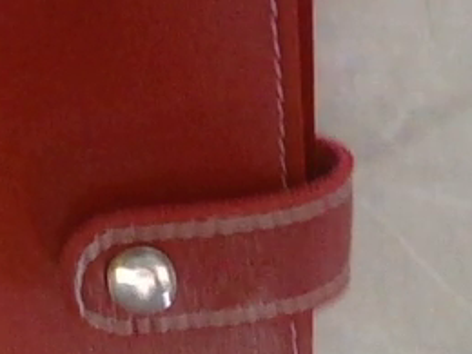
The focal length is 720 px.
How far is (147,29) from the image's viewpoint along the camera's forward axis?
90mm

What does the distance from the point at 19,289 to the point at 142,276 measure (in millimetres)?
20

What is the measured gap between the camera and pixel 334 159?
112mm

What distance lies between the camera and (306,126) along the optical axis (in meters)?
0.104

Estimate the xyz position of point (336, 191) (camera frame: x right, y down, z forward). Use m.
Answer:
(0.014, 0.002, 0.105)

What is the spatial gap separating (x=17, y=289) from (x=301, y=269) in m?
0.042

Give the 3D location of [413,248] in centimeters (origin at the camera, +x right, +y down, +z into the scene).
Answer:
(3.1, 1.2, 13.5)

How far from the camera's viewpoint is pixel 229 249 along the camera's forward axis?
10.1cm

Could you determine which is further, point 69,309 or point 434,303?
point 434,303

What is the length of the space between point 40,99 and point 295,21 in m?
0.035

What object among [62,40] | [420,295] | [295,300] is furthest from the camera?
[420,295]

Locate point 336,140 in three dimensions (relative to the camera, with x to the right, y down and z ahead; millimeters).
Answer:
(16, -6, 122)

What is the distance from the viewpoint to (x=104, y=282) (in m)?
0.100

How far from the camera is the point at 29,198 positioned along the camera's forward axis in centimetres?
9.7

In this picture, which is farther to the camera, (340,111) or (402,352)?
(402,352)

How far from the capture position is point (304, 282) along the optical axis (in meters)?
0.109

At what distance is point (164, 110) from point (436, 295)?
0.236 ft

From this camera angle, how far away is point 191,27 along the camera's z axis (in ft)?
0.298

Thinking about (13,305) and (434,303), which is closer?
(13,305)

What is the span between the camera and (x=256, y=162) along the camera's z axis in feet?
0.333

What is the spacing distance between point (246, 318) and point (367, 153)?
0.036m

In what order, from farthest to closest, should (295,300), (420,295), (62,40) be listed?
(420,295) > (295,300) > (62,40)
